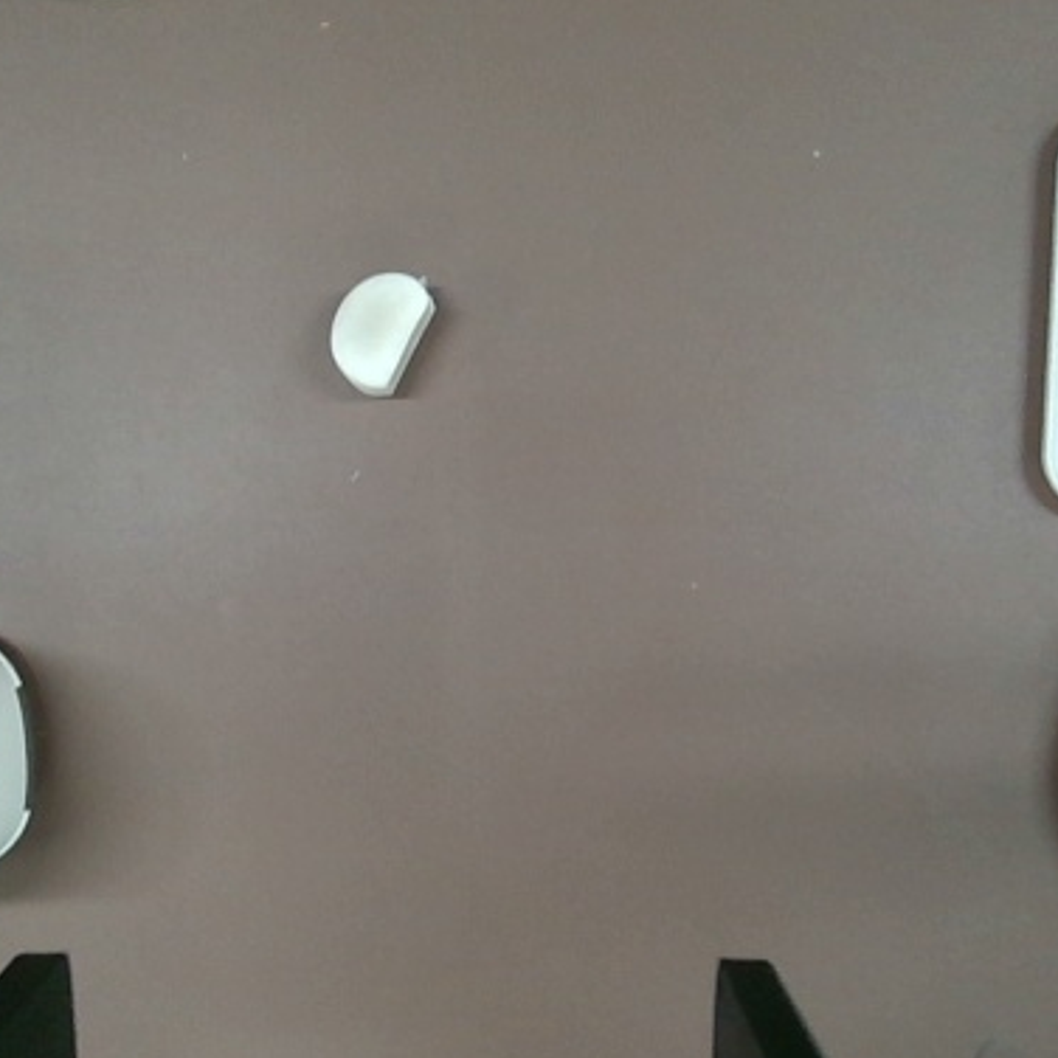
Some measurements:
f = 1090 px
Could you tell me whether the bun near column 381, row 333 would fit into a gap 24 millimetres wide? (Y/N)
N
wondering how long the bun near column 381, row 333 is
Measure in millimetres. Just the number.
65
